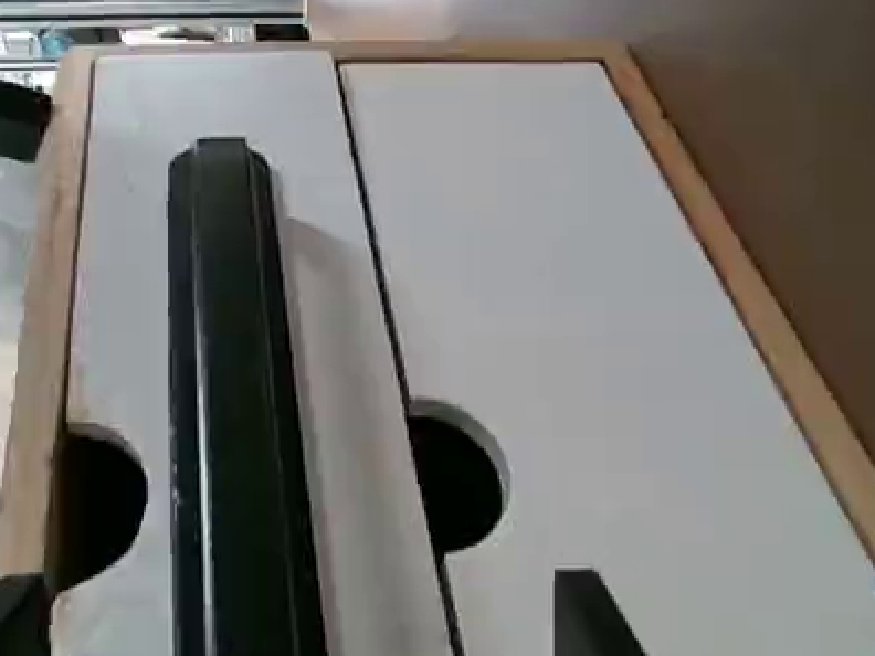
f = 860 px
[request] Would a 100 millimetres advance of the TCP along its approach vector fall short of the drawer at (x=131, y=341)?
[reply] no
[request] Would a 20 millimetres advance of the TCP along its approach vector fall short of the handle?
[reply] no
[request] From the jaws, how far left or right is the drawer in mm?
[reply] Roughly 48 millimetres to the left.
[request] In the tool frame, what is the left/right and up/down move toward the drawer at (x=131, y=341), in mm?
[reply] Move the gripper 48 millimetres to the left and 30 millimetres up.
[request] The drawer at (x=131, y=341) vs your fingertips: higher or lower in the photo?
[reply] The drawer at (x=131, y=341) is higher in the photo.
